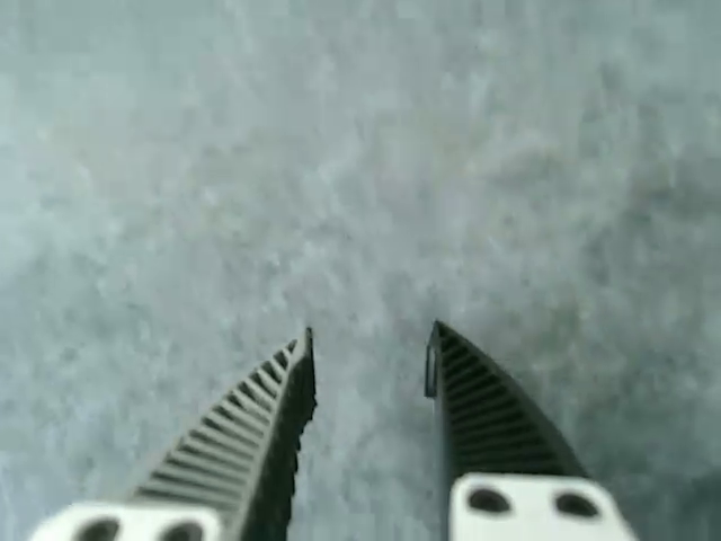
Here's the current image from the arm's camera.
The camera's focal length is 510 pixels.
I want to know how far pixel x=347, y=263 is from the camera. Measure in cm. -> Approx. 18.2cm
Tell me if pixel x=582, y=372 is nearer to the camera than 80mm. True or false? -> False
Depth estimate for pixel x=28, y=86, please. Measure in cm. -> Approx. 26.7cm
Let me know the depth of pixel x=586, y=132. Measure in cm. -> Approx. 17.3cm
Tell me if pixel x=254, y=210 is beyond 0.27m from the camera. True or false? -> False
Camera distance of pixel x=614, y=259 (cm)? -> Approx. 15.7cm
